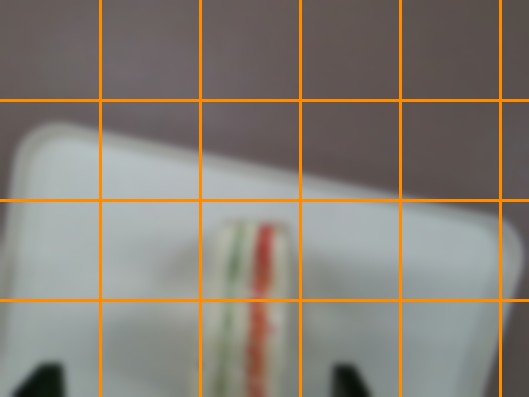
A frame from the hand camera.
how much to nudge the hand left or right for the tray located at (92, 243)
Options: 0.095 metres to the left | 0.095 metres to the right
0.095 metres to the left
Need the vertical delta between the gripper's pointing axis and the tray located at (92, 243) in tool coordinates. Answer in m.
0.009 metres up
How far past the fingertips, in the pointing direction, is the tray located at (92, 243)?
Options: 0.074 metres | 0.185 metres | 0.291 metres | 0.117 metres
0.185 metres
